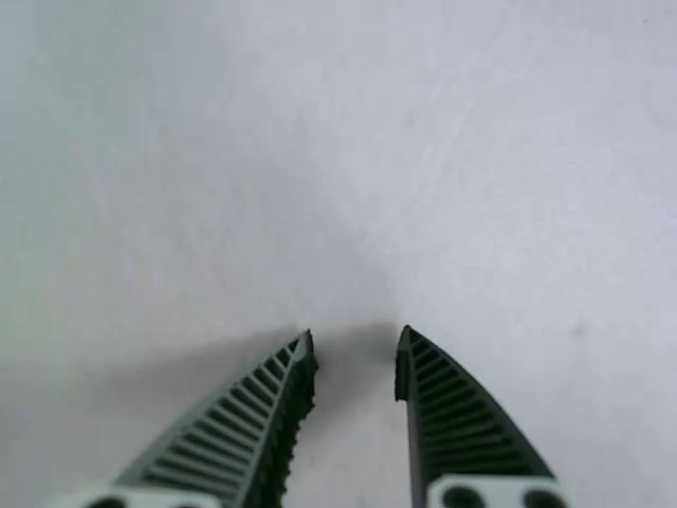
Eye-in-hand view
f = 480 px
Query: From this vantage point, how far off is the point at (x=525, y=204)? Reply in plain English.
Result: I'd estimate 14.2 cm.
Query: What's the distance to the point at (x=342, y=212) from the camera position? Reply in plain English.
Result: I'd say 13.6 cm.
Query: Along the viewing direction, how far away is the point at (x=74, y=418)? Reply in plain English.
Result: The point at (x=74, y=418) sits about 12.4 cm away.
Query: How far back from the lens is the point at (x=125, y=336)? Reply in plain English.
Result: About 12.8 cm.
